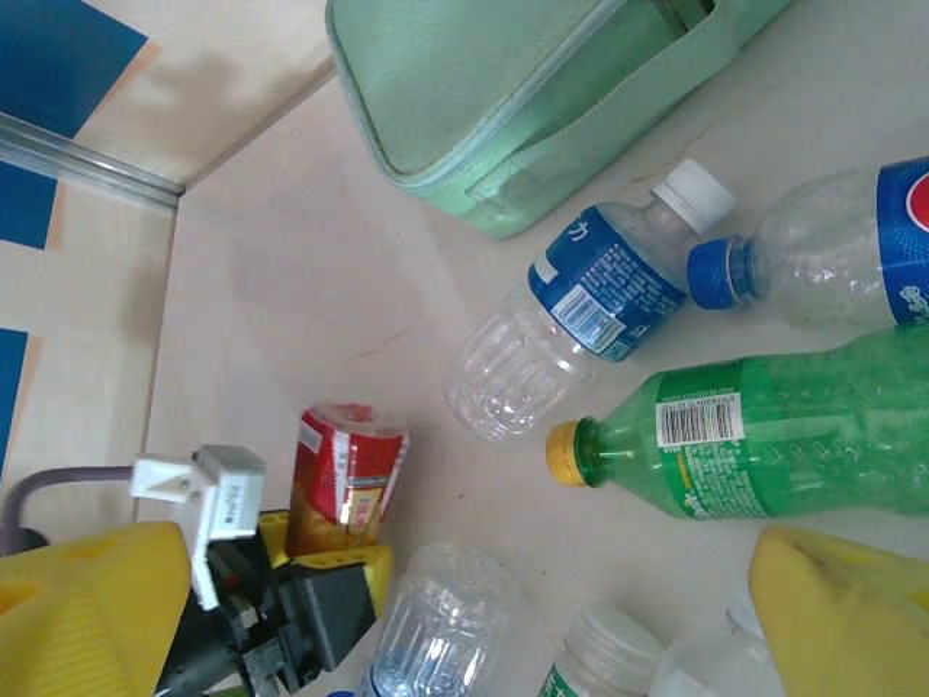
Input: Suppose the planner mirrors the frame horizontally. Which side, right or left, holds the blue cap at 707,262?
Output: left
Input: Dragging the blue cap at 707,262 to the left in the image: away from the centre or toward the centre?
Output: toward the centre
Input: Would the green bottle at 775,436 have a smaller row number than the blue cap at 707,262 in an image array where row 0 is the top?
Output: no
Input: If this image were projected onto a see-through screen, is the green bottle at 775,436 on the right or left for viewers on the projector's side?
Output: right
